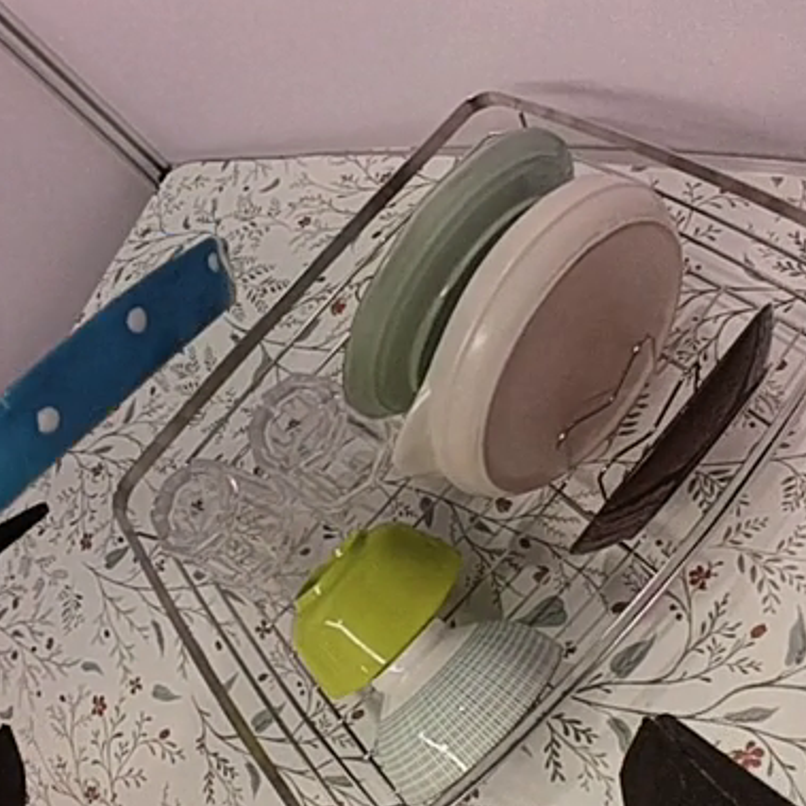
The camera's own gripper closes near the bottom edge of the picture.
The pale green plate located at (449,256) lies to the gripper's right.
Looking down the gripper's axis, the fingertips are behind the rack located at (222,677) by 31.2 cm.
For the yellow-green bowl located at (375,607) versus the pale bowl located at (468,704), the item nearer the tool tip is the pale bowl.
The side-to-side move that centers the gripper on the dark red plate located at (681,430) is 14.6 cm to the right.
For the fingertips to be even with the pale green plate located at (449,256), the arm must advance 26.6 cm.
Relative to my fingers, the white plate located at (556,332) is on my right.
